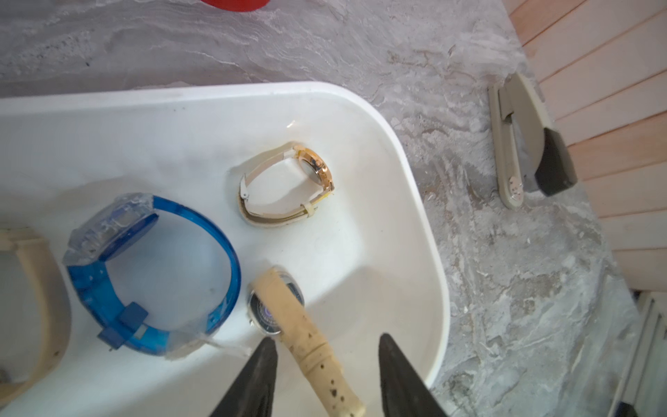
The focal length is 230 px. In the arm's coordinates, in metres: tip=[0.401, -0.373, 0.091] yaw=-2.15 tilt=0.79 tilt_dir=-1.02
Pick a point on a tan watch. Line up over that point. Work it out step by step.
Tan watch: pixel (288, 314)
Where the gripper would land: (307, 331)
Gap right in the picture ~ -0.007 m
Gap up in the picture ~ 0.006 m
Picture right, in the arm's axes = (cos(yaw), sin(yaw)) = (cos(-2.15), sin(-2.15)) = (-0.547, -0.837)
Picture up, in the arm's axes = (-sin(yaw), cos(yaw)) = (0.837, -0.547)
Move = gap right * picture right + gap up * picture up = -0.007 * (-0.547, -0.837) + 0.006 * (0.837, -0.547) = (0.009, 0.003) m
Target = tip + move = (0.401, -0.373) + (0.009, 0.003) = (0.410, -0.370) m
Distance to move = sqrt(0.009**2 + 0.003**2) = 0.009 m
Lined up before moving (within 0.02 m)? 0.009 < 0.02, so yes
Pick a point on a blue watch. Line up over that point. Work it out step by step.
Blue watch: pixel (107, 231)
Where the gripper would land: (307, 331)
Gap right in the picture ~ -0.090 m
Gap up in the picture ~ 0.044 m
Picture right, in the arm's axes = (cos(yaw), sin(yaw)) = (cos(-2.15), sin(-2.15)) = (-0.547, -0.837)
Picture up, in the arm's axes = (-sin(yaw), cos(yaw)) = (0.837, -0.547)
Move = gap right * picture right + gap up * picture up = -0.090 * (-0.547, -0.837) + 0.044 * (0.837, -0.547) = (0.086, 0.051) m
Target = tip + move = (0.401, -0.373) + (0.086, 0.051) = (0.487, -0.322) m
Distance to move = sqrt(0.086**2 + 0.051**2) = 0.100 m
Lined up before moving (within 0.02 m)? 0.100 >= 0.02, so no
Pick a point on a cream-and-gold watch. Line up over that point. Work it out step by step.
Cream-and-gold watch: pixel (317, 173)
Where the gripper would land: (307, 331)
Gap right in the picture ~ 0.012 m
Gap up in the picture ~ 0.089 m
Picture right, in the arm's axes = (cos(yaw), sin(yaw)) = (cos(-2.15), sin(-2.15)) = (-0.547, -0.837)
Picture up, in the arm's axes = (-sin(yaw), cos(yaw)) = (0.837, -0.547)
Move = gap right * picture right + gap up * picture up = 0.012 * (-0.547, -0.837) + 0.089 * (0.837, -0.547) = (0.068, -0.059) m
Target = tip + move = (0.401, -0.373) + (0.068, -0.059) = (0.469, -0.432) m
Distance to move = sqrt(0.068**2 + (-0.059)**2) = 0.090 m
Lined up before moving (within 0.02 m)? 0.090 >= 0.02, so no
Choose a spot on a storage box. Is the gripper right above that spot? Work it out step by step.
Storage box: pixel (379, 234)
Where the gripper would land: (307, 331)
Gap right in the picture ~ 0.055 m
Gap up in the picture ~ 0.051 m
Picture right, in the arm's axes = (cos(yaw), sin(yaw)) = (cos(-2.15), sin(-2.15)) = (-0.547, -0.837)
Picture up, in the arm's axes = (-sin(yaw), cos(yaw)) = (0.837, -0.547)
Move = gap right * picture right + gap up * picture up = 0.055 * (-0.547, -0.837) + 0.051 * (0.837, -0.547) = (0.013, -0.074) m
Target = tip + move = (0.401, -0.373) + (0.013, -0.074) = (0.414, -0.447) m
Distance to move = sqrt(0.013**2 + (-0.074)**2) = 0.075 m
Lined up (within 0.02 m)? 0.075 >= 0.02, so no
